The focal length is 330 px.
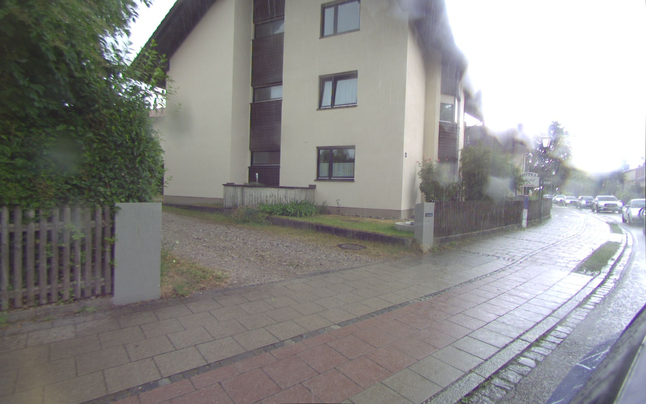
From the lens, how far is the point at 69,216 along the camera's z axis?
3.62 meters

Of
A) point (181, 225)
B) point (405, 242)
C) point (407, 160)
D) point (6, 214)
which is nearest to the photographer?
point (6, 214)

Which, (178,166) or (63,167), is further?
(178,166)

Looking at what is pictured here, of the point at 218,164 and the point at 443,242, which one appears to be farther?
the point at 218,164

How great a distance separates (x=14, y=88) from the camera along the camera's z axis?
3350 millimetres

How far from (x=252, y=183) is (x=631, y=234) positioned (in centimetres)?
1506

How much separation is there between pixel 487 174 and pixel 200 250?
44.6 ft

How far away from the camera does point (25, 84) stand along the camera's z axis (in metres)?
3.44

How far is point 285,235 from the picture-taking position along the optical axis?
9070 millimetres

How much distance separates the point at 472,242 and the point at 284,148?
8935 mm

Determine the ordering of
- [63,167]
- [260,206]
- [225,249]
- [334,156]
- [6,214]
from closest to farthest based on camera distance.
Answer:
[6,214] → [63,167] → [225,249] → [260,206] → [334,156]

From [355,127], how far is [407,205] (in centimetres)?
364

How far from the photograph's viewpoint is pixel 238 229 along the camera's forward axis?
9.68 m

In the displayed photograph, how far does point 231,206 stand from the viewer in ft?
40.7

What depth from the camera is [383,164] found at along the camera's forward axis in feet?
42.4

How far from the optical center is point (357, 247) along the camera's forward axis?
7664mm

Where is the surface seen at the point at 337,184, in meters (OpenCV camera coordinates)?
(0.80, -0.56, 13.84)

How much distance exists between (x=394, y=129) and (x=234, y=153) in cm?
718

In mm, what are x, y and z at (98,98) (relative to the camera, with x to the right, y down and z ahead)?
(-2541, -1105, 3845)

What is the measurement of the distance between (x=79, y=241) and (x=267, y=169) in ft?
39.2

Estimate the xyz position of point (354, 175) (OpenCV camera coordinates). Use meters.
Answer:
(1.45, -0.86, 13.43)

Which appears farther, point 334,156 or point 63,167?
point 334,156

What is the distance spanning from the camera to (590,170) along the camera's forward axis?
76446 mm
